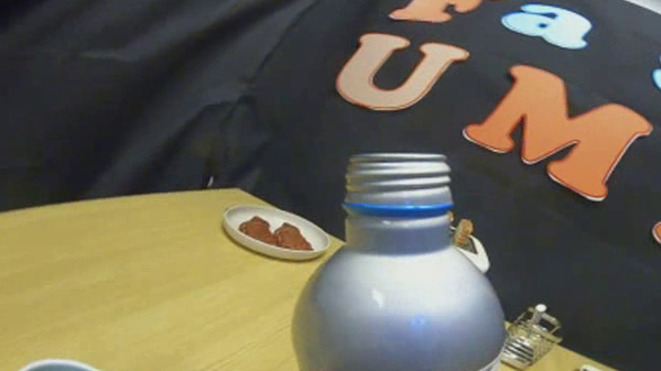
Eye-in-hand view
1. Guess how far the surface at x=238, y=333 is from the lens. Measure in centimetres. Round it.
40 centimetres
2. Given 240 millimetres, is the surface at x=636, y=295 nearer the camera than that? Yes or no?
no
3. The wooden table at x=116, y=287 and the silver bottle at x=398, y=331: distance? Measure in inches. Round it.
17 inches
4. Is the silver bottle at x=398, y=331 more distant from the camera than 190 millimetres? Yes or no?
no
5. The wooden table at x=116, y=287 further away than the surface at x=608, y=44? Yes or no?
no
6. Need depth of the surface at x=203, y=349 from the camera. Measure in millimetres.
342 millimetres
